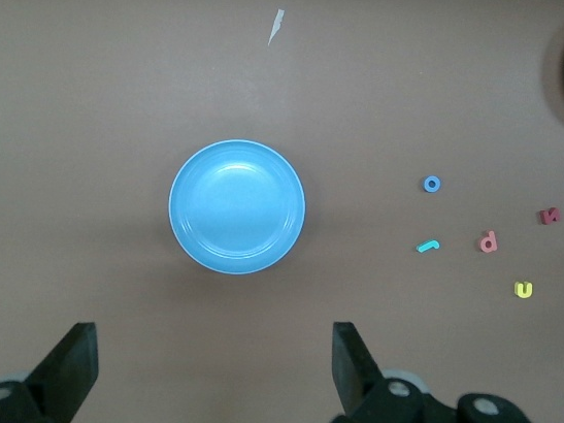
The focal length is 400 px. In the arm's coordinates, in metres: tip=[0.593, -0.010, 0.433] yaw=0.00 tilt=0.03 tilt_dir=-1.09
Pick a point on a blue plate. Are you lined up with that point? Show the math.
Blue plate: at (236, 196)
Where the gripper would land: (230, 187)
Offset right in the picture ≈ 0.009 m
Offset up in the picture ≈ -0.014 m
Picture right, in the arm's axes = (cos(yaw), sin(yaw)) = (cos(0.00), sin(0.00)) = (1.000, 0.000)
Picture up, in the arm's axes = (-sin(yaw), cos(yaw)) = (0.000, 1.000)
Move = offset right × picture right + offset up × picture up = 0.009 × (1.000, 0.000) + (-0.014) × (0.000, 1.000) = (0.009, -0.014) m
Goal = tip + move = (0.593, -0.010) + (0.009, -0.014) = (0.602, -0.024) m
Distance to move = √(0.009² + (-0.014)²) = 0.017 m
Lined up (within 0.02 m)? 0.017 < 0.02, so yes
